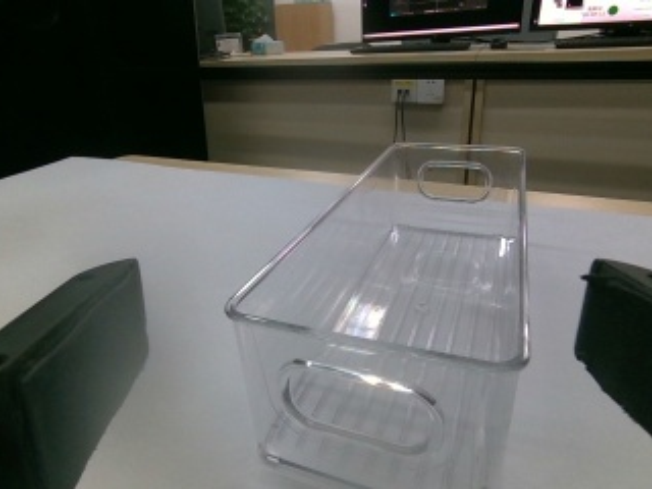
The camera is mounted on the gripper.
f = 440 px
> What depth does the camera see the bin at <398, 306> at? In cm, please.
28.6 centimeters, roughly.
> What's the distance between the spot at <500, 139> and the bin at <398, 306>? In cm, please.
It's about 134.8 centimeters.
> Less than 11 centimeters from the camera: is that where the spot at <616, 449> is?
nope
